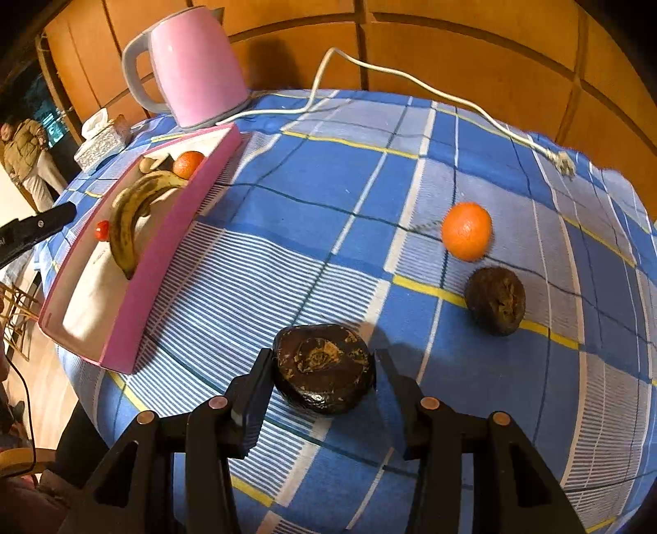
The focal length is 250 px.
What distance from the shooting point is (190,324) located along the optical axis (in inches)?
6.03

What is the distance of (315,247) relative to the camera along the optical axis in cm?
17.9

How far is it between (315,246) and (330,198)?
53mm

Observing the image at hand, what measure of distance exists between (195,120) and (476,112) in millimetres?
467

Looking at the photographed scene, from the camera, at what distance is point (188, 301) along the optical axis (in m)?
0.16

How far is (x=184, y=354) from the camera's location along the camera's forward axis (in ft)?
0.47

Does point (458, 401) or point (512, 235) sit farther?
point (512, 235)

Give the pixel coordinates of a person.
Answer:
(25,156)

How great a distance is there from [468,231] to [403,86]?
37.1 cm

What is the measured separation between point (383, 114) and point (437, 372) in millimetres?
332

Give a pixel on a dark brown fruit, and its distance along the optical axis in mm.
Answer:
[325, 366], 102 mm

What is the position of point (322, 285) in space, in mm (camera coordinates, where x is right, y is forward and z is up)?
(0, 162, 1)

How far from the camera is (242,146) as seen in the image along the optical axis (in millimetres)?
266

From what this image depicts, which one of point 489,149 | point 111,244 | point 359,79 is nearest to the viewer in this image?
point 111,244

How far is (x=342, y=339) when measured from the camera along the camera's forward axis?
4.37 inches

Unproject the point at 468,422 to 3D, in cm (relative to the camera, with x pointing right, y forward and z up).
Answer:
(4.9, 6.6, -4.5)

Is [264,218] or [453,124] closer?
[264,218]

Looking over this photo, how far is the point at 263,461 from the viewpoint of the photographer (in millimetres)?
108

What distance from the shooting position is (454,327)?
0.14m
